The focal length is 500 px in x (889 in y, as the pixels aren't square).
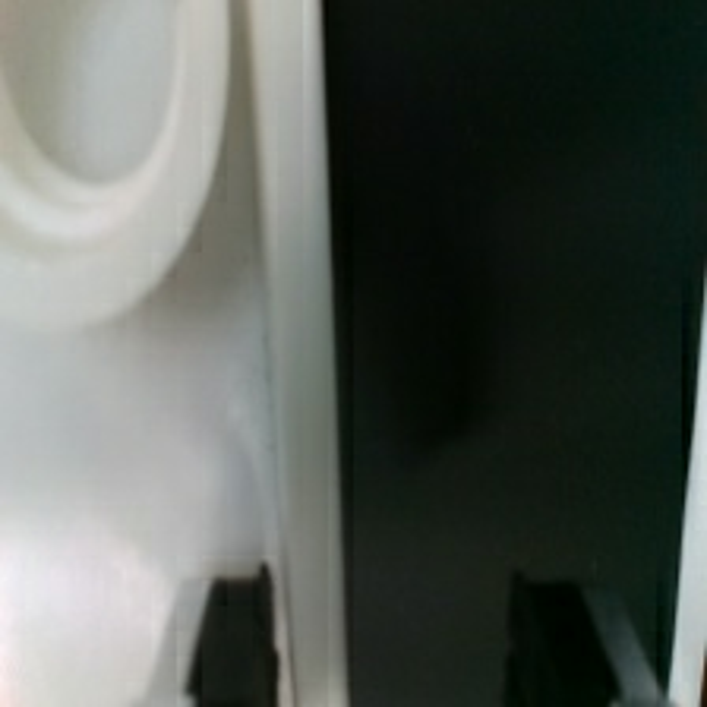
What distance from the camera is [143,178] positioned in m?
0.072

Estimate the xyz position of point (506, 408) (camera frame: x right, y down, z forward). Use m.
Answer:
(0.027, 0.006, 0.092)

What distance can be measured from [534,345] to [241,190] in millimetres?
54

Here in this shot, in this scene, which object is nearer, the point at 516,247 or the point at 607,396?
the point at 516,247

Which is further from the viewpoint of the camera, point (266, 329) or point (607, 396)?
point (607, 396)

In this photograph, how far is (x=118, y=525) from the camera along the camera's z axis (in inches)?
3.22

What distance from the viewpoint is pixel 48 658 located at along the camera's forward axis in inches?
3.25

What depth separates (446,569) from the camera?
0.305 ft

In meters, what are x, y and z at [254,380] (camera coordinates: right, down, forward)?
(-0.017, 0.003, 0.083)

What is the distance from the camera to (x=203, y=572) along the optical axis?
87 millimetres

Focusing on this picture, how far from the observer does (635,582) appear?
0.119 metres

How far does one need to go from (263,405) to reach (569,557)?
6.9 cm

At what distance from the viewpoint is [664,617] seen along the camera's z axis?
4.88 inches

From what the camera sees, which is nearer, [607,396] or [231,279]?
[231,279]

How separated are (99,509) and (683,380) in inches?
4.66

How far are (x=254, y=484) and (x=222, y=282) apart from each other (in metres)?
0.021

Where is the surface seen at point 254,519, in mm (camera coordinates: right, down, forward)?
(-18, 17, 86)

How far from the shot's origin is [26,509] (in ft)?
0.255

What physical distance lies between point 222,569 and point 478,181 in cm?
5.8

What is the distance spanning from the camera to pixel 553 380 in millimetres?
100
